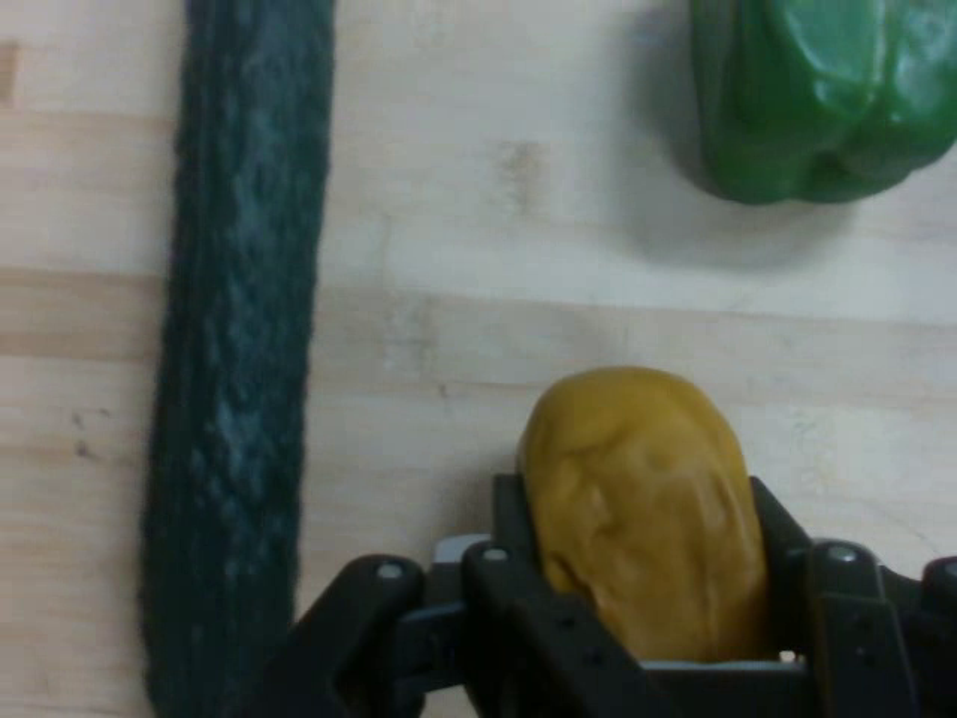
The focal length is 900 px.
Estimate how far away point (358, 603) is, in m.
0.12
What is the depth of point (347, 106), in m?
0.26
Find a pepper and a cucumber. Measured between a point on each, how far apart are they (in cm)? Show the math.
Pepper: at (829, 96), depth ≈ 19.8 cm
Cucumber: at (220, 515), depth ≈ 19.7 cm
Gap across the image ≈ 16.0 cm
Depth gap = 19.8 − 19.7 = 0.1 cm
Distance = √(gap across the image² + depth gap²) = √(16.0² + 0.1²) = 16.0 cm
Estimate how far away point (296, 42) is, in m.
0.23
